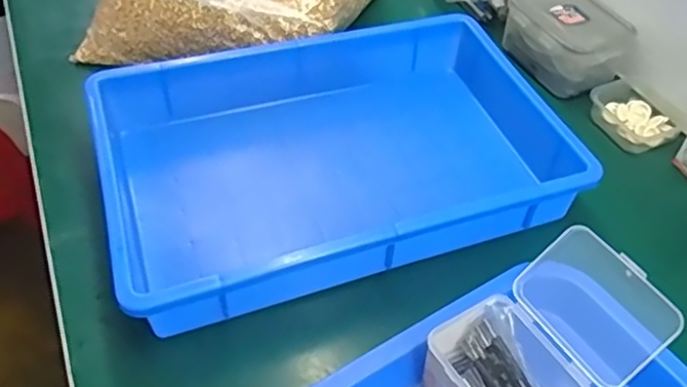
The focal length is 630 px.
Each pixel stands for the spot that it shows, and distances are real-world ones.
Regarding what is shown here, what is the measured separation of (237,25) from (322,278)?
27.7 cm

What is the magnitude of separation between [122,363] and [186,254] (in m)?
0.09

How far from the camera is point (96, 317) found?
45.7 centimetres

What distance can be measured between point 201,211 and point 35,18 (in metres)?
0.34

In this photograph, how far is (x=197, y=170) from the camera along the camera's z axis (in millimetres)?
562

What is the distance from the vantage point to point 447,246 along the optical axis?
19.54 inches

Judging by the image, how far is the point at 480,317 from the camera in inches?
16.21

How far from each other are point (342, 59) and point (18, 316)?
3.460ft

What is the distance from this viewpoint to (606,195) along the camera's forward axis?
0.61 meters

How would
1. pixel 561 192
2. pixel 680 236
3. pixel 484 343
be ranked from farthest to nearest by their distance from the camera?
1. pixel 680 236
2. pixel 561 192
3. pixel 484 343

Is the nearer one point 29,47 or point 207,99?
point 207,99

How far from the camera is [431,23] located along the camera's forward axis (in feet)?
2.03

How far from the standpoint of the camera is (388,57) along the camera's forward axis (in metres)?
0.63

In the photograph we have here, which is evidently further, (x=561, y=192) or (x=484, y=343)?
(x=561, y=192)

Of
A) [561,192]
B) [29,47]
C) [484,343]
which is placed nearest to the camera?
[484,343]

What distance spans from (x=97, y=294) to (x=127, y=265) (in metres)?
0.07

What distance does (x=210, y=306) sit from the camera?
0.43 m

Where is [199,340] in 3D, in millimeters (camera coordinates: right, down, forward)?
(-102, 105, 461)

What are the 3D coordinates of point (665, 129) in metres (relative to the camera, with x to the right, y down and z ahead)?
(0.311, -0.061, 0.585)

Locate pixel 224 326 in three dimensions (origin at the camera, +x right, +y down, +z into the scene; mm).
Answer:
(-86, 96, 465)

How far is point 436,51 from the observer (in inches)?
25.55

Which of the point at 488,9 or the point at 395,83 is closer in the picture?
the point at 395,83

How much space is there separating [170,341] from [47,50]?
0.37m
